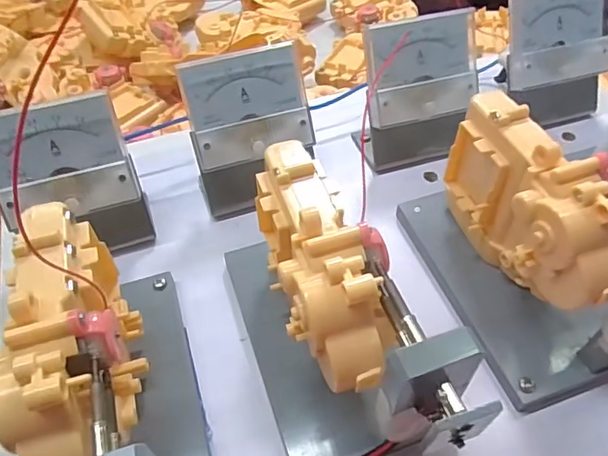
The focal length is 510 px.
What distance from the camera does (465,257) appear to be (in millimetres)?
260

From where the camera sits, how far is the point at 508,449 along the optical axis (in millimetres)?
210

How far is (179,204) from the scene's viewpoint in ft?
0.99

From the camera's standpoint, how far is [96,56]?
1.571 feet

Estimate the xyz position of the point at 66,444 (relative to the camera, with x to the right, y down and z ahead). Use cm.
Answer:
(-7.2, 6.6, 15.7)

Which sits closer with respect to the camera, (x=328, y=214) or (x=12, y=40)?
(x=328, y=214)

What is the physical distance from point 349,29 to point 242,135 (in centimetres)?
29.6

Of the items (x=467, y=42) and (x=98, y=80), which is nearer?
(x=467, y=42)

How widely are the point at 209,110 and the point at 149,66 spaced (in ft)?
0.65

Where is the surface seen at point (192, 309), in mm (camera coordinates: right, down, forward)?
(-56, 41, 257)

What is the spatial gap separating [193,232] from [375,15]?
1.061ft

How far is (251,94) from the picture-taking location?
0.892 feet

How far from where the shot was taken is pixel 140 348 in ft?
0.77

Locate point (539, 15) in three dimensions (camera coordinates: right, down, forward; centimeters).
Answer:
(13.8, -12.5, 30.2)

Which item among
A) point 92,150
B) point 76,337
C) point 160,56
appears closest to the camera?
point 76,337

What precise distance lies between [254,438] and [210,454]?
0.063 ft

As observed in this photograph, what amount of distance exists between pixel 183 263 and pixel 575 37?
270 mm

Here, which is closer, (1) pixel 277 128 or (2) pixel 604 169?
(2) pixel 604 169

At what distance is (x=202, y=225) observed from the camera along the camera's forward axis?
0.957 ft

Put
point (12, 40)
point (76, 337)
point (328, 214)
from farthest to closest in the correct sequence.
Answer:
point (12, 40), point (328, 214), point (76, 337)

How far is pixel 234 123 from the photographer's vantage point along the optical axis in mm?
272

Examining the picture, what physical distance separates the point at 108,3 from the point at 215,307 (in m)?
0.35

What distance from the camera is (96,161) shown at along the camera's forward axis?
255mm
